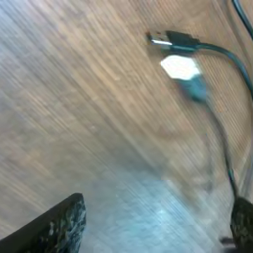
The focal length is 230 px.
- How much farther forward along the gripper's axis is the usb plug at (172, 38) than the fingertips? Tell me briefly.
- 8.7 centimetres or so.
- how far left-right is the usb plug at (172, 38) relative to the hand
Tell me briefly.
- Probably 0.8 centimetres to the right.
